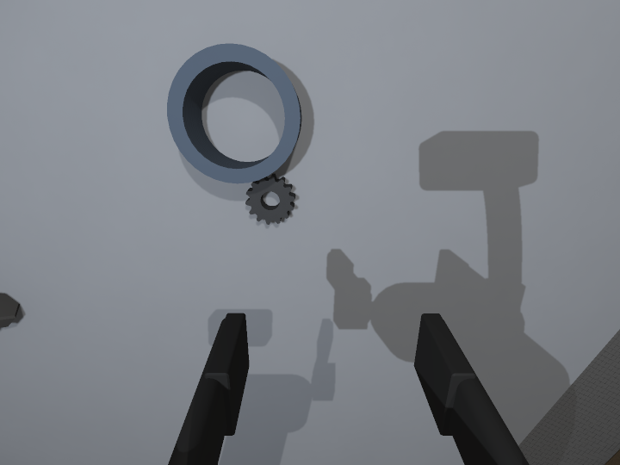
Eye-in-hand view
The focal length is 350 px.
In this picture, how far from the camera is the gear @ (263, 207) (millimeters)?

317 mm

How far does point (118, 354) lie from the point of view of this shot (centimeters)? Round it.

38 cm

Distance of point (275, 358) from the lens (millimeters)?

384 mm

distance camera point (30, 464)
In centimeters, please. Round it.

43 cm

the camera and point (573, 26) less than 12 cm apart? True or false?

false

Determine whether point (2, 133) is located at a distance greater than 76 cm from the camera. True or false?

false

